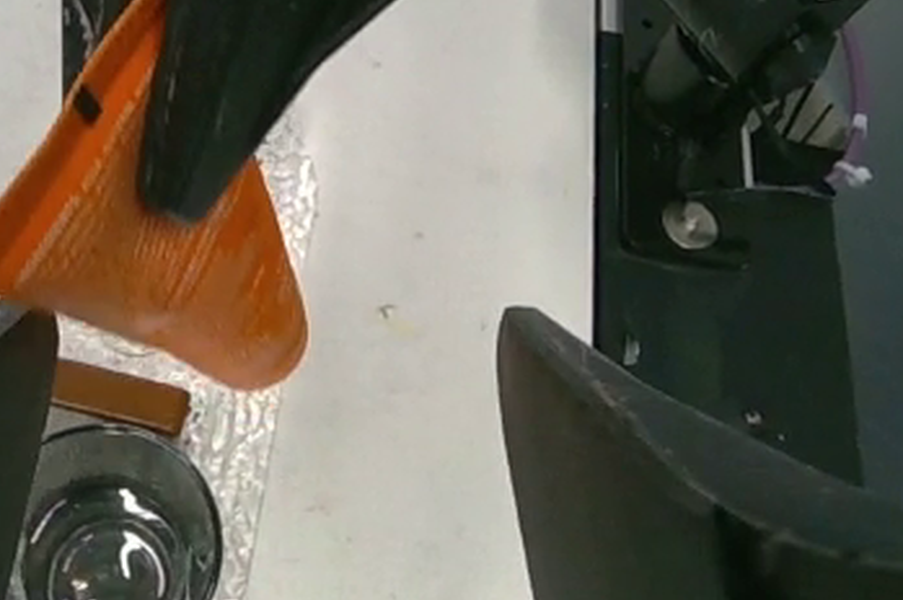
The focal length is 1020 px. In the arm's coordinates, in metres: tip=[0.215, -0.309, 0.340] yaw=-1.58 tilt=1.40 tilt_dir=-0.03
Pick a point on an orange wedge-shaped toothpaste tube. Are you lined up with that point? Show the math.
Orange wedge-shaped toothpaste tube: at (71, 246)
Going straight down, the gripper lands at: (221, 575)
Offset right in the image ≈ -0.025 m
Offset up in the image ≈ -0.004 m
Image right, in the arm's axes = (cos(yaw), sin(yaw)) = (cos(-1.58), sin(-1.58)) = (-0.009, -1.000)
Image up, in the arm's axes = (-sin(yaw), cos(yaw)) = (1.000, -0.009)
Move = offset right * image right + offset up * image up = -0.025 * (-0.009, -1.000) + (-0.004) * (1.000, -0.009) = (-0.004, 0.025) m
Goal = tip + move = (0.215, -0.309) + (-0.004, 0.025) = (0.211, -0.284) m
Distance to move = sqrt((-0.004)^2 + 0.025^2) = 0.025 m
Lined up (within 0.02 m)? 0.025 >= 0.02, so no
